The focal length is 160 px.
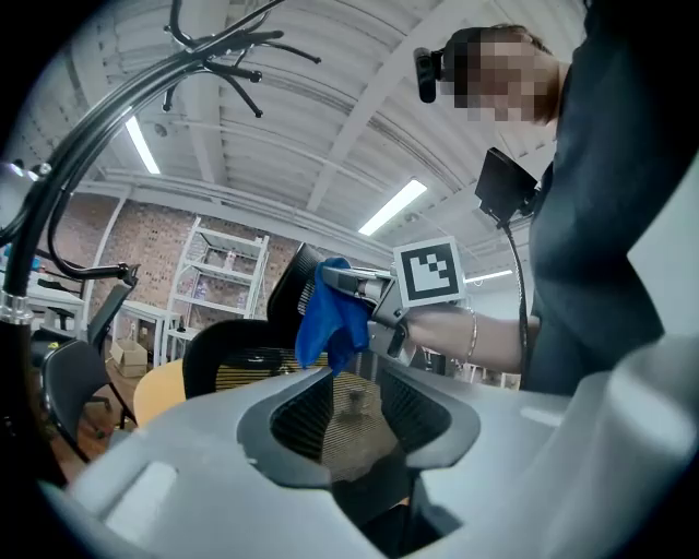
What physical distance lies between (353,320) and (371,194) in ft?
8.128

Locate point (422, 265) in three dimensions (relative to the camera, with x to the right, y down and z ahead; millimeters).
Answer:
(68, -18, 158)

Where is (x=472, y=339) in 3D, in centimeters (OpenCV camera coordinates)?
(12.9, 6.0, 15.4)

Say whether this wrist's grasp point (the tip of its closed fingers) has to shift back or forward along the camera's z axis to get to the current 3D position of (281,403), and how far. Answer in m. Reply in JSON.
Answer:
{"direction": "back", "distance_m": 0.048}

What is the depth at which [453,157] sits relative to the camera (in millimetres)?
1492

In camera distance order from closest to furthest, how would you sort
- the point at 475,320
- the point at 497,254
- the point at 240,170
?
1. the point at 475,320
2. the point at 240,170
3. the point at 497,254

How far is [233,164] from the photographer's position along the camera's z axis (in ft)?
6.027

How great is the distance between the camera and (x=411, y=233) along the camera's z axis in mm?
2842

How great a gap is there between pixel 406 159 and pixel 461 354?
223.9cm

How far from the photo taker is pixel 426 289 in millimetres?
157

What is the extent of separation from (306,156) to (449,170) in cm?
182.7

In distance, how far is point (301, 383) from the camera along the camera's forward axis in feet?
0.268

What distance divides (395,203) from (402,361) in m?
1.895

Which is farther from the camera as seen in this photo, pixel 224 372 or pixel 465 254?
pixel 465 254

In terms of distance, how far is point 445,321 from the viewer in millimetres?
164

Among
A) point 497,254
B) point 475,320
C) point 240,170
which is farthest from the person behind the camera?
point 497,254

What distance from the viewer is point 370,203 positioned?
244.2 centimetres

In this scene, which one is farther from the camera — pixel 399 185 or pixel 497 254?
pixel 497 254

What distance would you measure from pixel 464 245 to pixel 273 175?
3736 millimetres

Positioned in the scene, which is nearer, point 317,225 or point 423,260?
point 423,260

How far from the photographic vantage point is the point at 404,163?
1715 mm

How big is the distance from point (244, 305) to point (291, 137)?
83.21 inches

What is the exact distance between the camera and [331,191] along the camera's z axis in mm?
2289

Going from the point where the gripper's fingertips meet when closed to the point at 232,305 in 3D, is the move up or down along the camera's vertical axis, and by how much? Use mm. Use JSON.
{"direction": "down", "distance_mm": 263}

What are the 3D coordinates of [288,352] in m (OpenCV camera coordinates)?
(-0.096, 0.100, 0.224)

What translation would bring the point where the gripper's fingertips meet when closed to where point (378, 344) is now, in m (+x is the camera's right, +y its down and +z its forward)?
(0.023, 0.025, 0.098)

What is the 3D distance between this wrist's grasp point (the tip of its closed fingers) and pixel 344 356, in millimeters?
137
